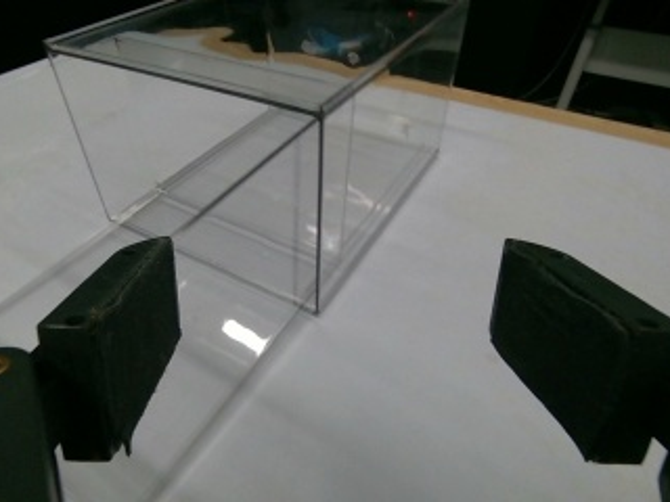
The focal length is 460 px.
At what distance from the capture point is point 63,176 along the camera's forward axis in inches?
12.83

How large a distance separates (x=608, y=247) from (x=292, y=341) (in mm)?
198

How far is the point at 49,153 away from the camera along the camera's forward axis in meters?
0.350

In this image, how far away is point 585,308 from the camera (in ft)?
0.248

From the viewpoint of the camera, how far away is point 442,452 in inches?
7.29

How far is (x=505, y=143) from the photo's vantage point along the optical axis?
37.2 centimetres

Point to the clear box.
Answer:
(275,157)

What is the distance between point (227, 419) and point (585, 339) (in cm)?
15.4

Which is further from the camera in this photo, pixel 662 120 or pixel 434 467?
pixel 662 120

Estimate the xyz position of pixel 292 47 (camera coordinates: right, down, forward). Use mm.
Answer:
(-35, -163, 360)

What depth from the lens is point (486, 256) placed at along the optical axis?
27.3cm

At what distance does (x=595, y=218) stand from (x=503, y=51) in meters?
1.421

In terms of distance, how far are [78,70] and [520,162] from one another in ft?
0.980

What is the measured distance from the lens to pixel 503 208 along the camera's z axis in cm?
30.9

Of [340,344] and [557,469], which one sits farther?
[340,344]

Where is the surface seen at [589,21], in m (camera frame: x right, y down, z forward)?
(0.839, -0.761, 1.569)

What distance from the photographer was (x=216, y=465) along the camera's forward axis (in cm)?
17.6

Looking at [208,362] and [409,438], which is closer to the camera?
[409,438]

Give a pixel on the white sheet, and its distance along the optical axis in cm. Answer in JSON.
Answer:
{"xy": [503, 210], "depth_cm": 30.7}
